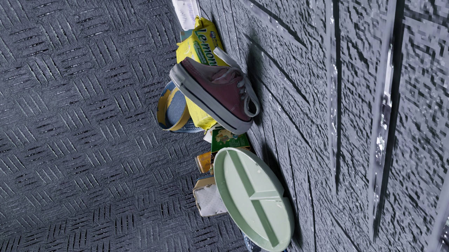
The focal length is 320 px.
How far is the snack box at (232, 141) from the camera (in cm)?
82.5
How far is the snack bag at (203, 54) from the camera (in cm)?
75.6
